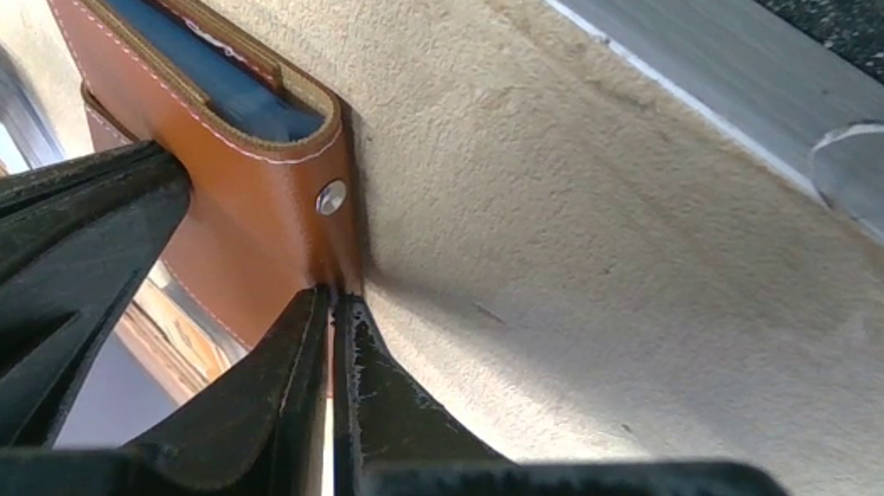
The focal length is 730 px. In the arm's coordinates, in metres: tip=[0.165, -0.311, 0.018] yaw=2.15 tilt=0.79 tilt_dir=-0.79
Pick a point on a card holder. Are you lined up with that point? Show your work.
Card holder: pixel (263, 244)
Where the gripper would land, going straight down: (365, 274)
Error right in the picture ≈ -0.013 m
Error up in the picture ≈ 0.012 m
Picture right, in the arm's axes = (cos(yaw), sin(yaw)) = (cos(2.15), sin(2.15)) = (-0.547, 0.837)
Picture up, in the arm's axes = (-sin(yaw), cos(yaw)) = (-0.837, -0.547)
Move = error right × picture right + error up × picture up = -0.013 × (-0.547, 0.837) + 0.012 × (-0.837, -0.547) = (-0.003, -0.017) m
Target = tip + move = (0.165, -0.311) + (-0.003, -0.017) = (0.162, -0.328) m
Distance to move = √((-0.003)² + (-0.017)²) = 0.017 m
Lined up (within 0.02 m)? 0.017 < 0.02, so yes
